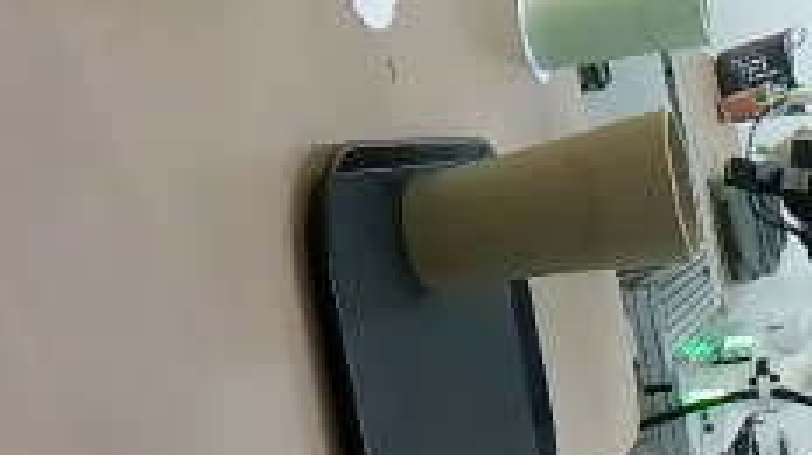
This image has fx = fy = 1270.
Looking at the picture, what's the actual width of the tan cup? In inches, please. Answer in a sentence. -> I'd say 2.7 inches.
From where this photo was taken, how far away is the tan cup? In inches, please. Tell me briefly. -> Estimated at 25.9 inches.
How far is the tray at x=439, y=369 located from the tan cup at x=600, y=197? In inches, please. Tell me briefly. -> 5.6 inches or so.
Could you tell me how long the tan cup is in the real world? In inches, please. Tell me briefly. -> 6.4 inches end to end.
